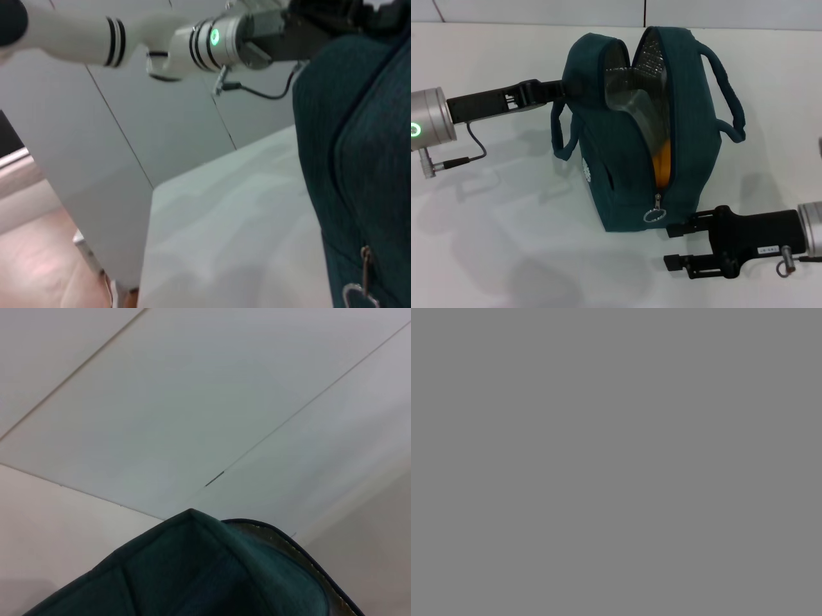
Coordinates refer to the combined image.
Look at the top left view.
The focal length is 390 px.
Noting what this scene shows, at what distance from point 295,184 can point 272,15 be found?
0.787ft

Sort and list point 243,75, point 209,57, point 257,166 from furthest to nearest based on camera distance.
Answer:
point 243,75 → point 257,166 → point 209,57

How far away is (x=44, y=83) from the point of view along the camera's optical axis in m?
1.412

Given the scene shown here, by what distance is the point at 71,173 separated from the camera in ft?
5.146

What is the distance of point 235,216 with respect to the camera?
1.590 feet

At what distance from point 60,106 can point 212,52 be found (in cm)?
119.9

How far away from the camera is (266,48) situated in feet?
1.129

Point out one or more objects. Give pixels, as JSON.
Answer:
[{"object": "bag", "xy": [366, 160]}]

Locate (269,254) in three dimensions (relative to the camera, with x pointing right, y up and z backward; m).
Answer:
(0.058, -0.097, -0.382)

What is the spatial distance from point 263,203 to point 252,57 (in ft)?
0.646

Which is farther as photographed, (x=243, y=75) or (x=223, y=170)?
(x=243, y=75)

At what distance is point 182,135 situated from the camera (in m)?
1.508

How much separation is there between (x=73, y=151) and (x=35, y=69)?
13.23 inches

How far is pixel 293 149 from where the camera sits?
61.3cm

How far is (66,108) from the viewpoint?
145.5 centimetres

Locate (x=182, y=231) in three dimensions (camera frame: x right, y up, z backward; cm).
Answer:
(-3.6, -9.9, -50.7)

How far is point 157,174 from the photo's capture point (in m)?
1.572

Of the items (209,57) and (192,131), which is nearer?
(209,57)
